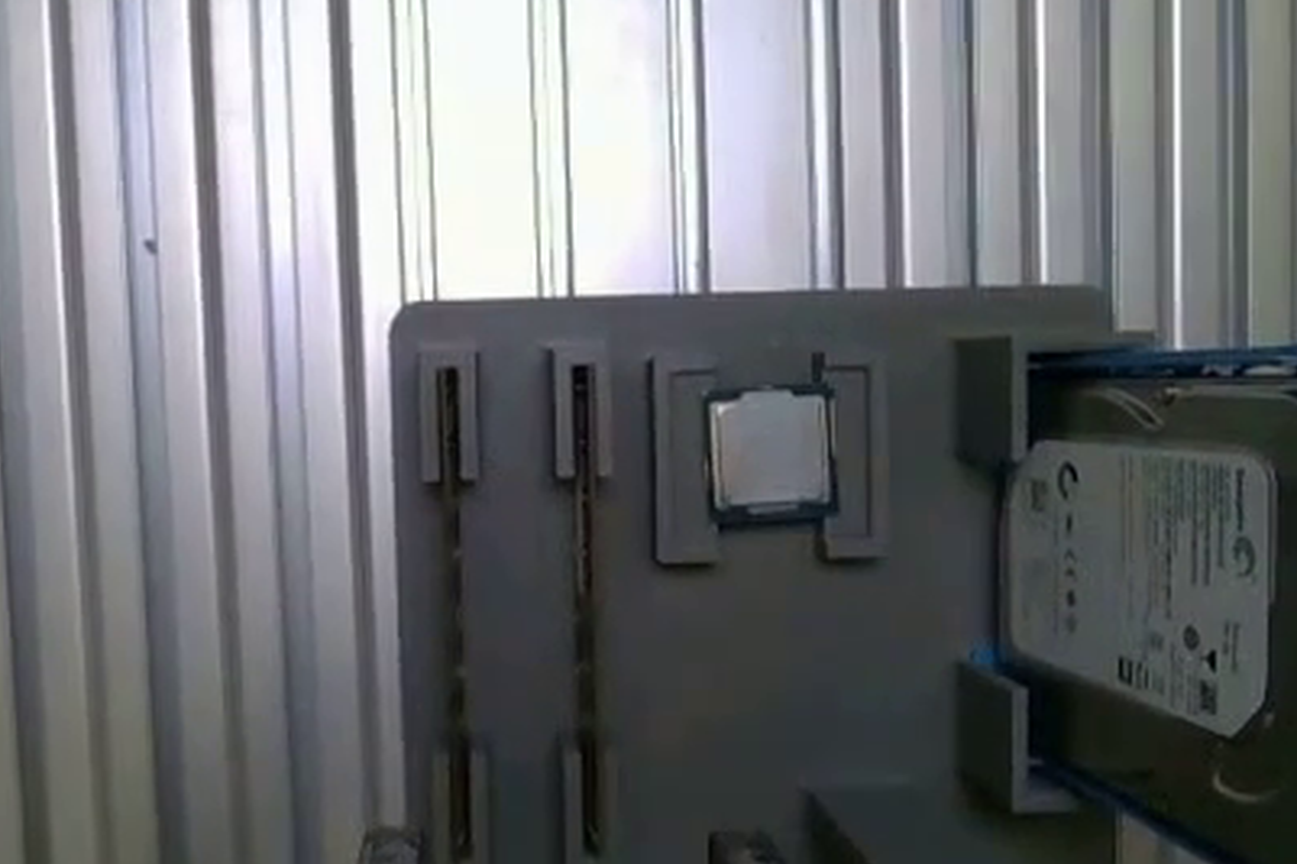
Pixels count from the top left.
With only rightward moves allowed in the camera's view, which of the hard drive or the square silver processor chip at x=768, y=432 should be moved to close the gap between them? -> The square silver processor chip.
Would someone who claims the hard drive lies left of the image centre be mistaken? -> Yes.
If pixels are streamed from the bottom row upward, does the square silver processor chip at x=768, y=432 arrive after the hard drive? -> Yes.
